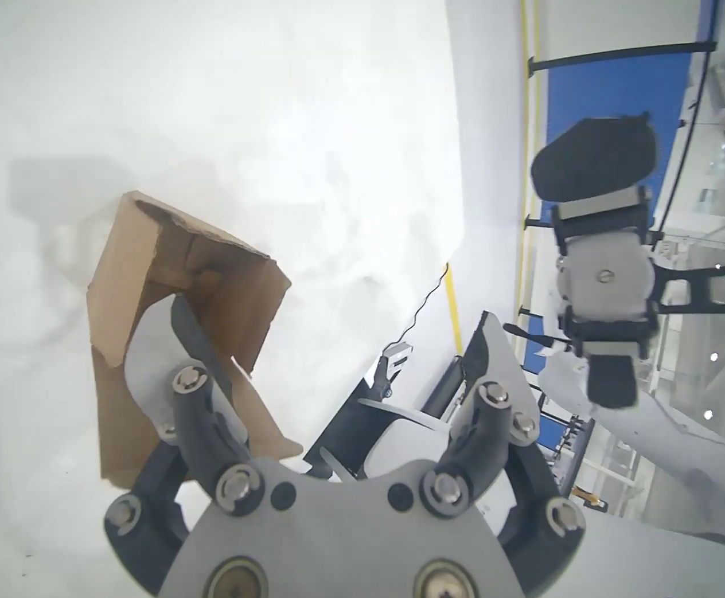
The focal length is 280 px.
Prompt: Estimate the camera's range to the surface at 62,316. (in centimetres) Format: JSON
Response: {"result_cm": 16.6}

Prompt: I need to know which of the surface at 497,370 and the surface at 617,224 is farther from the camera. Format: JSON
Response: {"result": "surface at 617,224"}

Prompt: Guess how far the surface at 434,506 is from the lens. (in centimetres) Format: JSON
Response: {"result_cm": 5.2}

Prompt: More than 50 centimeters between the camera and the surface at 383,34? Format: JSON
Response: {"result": false}

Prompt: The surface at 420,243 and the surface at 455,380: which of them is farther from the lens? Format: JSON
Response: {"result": "surface at 455,380"}

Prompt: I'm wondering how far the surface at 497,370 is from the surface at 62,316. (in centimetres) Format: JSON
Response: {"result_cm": 26.4}

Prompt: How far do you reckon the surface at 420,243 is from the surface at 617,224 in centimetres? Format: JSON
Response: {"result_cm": 36.0}

